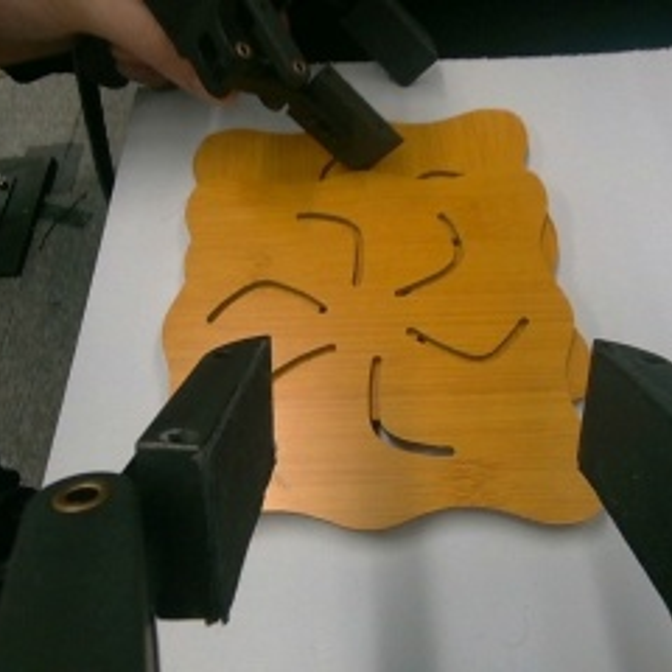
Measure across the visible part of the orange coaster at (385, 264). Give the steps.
Physical span ≈ 13.8 cm
Opposite edges: (163, 343), (568, 314)
Span in pixels = sqrt((568 - 163)^2 + (343 - 314)^2) = 406 px
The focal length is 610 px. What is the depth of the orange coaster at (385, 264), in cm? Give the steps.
Depth = focal length * physical span / span in pixels = 610 * 13.8 / 406 = 20.7 cm
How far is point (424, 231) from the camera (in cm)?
22.9
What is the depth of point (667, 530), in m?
0.080
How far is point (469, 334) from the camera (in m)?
0.204
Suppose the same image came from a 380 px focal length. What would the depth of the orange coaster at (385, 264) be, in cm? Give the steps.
Depth = focal length * physical span / span in pixels = 380 * 13.8 / 406 = 12.9 cm
